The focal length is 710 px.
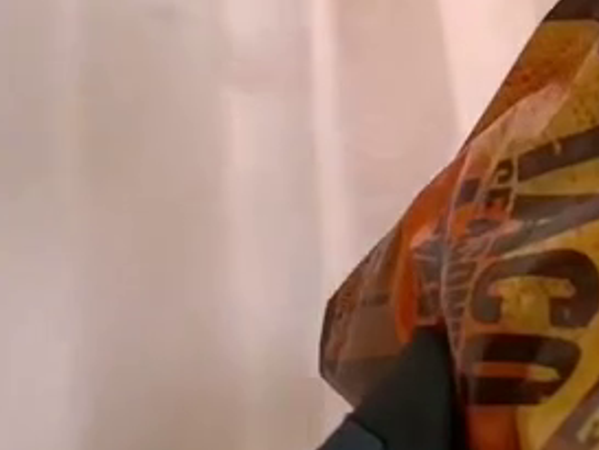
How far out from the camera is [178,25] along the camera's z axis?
0.904 ft

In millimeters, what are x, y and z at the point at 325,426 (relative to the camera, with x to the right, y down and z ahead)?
(9, 68, 240)

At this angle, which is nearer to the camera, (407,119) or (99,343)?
(99,343)

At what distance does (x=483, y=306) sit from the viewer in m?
0.09

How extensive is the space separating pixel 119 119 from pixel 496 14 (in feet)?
0.54

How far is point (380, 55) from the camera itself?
0.29m

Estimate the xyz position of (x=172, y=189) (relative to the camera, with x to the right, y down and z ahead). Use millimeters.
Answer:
(-43, -12, 256)

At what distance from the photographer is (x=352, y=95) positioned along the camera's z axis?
280mm

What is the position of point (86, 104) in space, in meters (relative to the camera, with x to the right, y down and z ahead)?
(-0.073, -0.042, 0.260)

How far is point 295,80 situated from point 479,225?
19.1 centimetres

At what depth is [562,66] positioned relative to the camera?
9.2 cm

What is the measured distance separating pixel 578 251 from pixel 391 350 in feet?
0.15

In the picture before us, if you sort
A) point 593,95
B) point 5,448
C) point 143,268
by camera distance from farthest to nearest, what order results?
point 143,268 > point 5,448 > point 593,95

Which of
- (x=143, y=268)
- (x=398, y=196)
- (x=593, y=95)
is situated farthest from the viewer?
(x=398, y=196)

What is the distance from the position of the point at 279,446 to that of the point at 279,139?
110 mm

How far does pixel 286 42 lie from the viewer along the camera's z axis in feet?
0.92

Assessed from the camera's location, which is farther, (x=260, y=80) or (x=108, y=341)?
(x=260, y=80)

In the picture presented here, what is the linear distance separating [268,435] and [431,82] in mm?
152

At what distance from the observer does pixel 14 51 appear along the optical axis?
0.856 ft

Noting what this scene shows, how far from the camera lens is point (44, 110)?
257 mm

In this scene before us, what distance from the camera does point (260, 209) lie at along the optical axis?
0.26 metres

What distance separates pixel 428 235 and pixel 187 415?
0.15 metres
